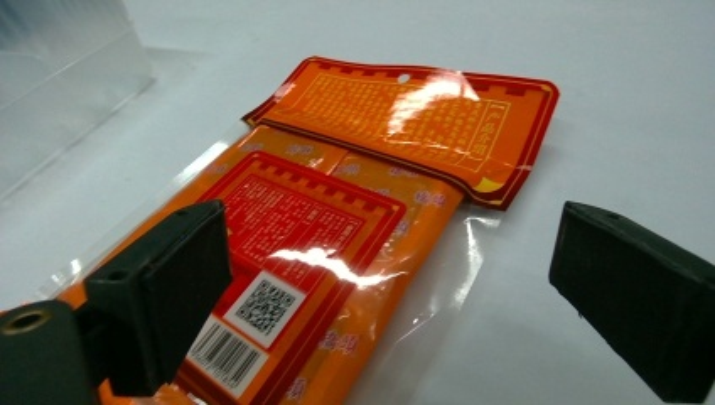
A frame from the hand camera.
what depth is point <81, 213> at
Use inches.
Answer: 9.5 inches
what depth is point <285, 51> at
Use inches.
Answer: 13.7 inches
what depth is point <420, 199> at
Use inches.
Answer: 6.9 inches
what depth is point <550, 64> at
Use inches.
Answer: 10.5 inches
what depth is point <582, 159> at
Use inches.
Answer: 8.0 inches
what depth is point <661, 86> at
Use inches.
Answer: 9.2 inches
